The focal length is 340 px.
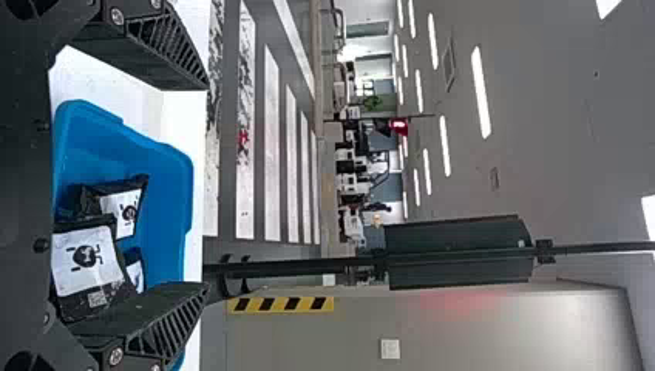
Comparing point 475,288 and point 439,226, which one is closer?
point 439,226

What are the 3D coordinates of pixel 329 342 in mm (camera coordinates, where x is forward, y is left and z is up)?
(2316, 20, -1098)

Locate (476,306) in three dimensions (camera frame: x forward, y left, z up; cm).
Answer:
(223.7, -96.4, -82.4)

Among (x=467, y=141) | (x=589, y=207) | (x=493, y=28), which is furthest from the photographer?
(x=467, y=141)

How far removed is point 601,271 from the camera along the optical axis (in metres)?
2.354

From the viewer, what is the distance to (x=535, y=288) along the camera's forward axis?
2.359 meters

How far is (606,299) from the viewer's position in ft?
7.009

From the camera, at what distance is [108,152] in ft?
1.494

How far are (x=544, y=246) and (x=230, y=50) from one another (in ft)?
8.812

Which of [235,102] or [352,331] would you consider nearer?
[352,331]

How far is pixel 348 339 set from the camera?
2.305 m

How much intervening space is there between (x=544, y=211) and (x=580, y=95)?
1121 millimetres

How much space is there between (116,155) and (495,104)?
14.570 ft

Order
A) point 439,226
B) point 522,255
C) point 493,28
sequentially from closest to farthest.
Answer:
point 522,255, point 439,226, point 493,28

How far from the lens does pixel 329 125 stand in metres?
7.258

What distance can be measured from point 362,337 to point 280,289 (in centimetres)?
79.9

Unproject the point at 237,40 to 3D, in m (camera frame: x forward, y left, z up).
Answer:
(3.006, 0.860, 1.288)

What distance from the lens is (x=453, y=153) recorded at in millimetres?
6201

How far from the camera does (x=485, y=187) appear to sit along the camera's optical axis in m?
4.660

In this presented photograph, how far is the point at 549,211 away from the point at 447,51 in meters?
4.023

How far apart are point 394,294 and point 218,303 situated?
123.1cm

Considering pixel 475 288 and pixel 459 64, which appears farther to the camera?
pixel 459 64

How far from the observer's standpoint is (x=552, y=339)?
213.6cm
